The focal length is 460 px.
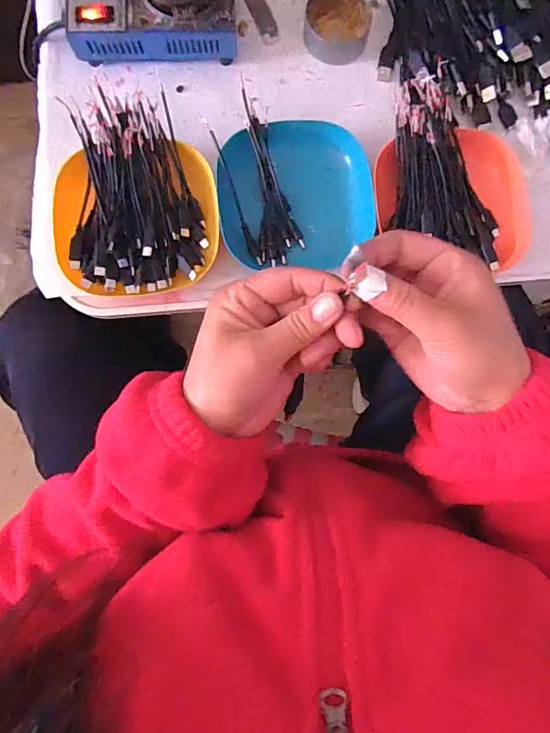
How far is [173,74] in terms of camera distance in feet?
1.434

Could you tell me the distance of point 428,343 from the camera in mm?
254

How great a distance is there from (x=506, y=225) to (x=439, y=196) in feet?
0.241

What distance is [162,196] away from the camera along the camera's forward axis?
1.310 ft

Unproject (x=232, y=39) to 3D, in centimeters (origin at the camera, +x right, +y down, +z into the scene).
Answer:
(-3.9, -30.3, 41.4)

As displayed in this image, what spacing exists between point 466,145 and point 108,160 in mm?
323

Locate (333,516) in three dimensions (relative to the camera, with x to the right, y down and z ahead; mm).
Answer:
(36, 92, 287)

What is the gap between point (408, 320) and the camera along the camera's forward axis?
249 millimetres

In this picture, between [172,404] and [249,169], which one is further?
[249,169]

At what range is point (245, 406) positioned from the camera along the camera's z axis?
26.8 cm

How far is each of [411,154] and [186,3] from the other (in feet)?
0.785

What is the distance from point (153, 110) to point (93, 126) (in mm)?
52

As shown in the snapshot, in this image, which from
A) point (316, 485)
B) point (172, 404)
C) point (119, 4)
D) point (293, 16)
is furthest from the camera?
point (293, 16)

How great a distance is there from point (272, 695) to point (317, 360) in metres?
0.163

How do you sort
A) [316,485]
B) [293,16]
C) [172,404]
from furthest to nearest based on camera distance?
[293,16], [316,485], [172,404]

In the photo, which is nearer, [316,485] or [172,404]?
[172,404]

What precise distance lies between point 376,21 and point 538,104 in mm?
180

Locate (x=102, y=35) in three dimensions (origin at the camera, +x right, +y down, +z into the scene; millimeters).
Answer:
(-154, -296, 404)

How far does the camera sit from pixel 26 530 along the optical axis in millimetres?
302

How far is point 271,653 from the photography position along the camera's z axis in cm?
21.0

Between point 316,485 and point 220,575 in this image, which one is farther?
point 316,485

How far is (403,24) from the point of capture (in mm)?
434

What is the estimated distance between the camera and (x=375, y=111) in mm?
442
